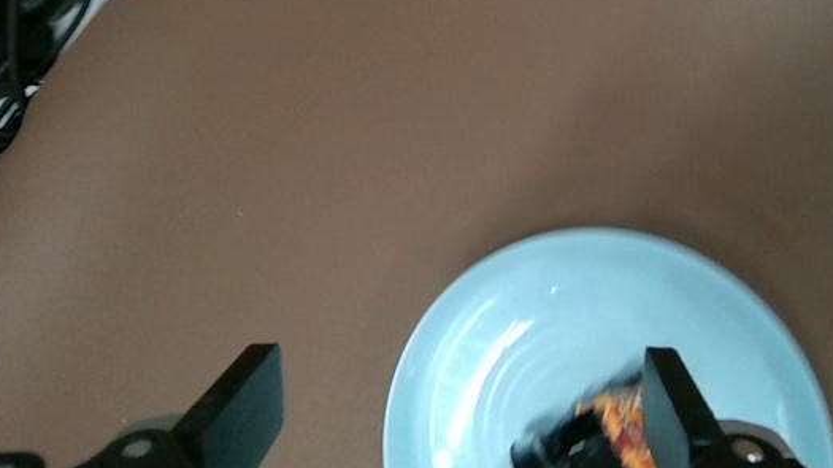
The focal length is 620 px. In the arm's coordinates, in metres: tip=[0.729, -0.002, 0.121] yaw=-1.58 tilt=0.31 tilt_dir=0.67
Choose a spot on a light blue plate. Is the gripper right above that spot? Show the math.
Light blue plate: pixel (562, 308)
Spot straight below the gripper: (532, 323)
Gap right in the image ~ 0.014 m
Gap up in the image ~ 0.007 m
Image right, in the arm's axes = (cos(yaw), sin(yaw)) = (cos(-1.58), sin(-1.58)) = (-0.009, -1.000)
Image up, in the arm's axes = (-sin(yaw), cos(yaw)) = (1.000, -0.009)
Move = gap right * image right + gap up * image up = 0.014 * (-0.009, -1.000) + 0.007 * (1.000, -0.009) = (0.007, -0.014) m
Goal = tip + move = (0.729, -0.002) + (0.007, -0.014) = (0.736, -0.016) m
Distance to move = sqrt(0.007**2 + (-0.014)**2) = 0.016 m
Lined up (within 0.02 m)? 0.016 < 0.02, so yes
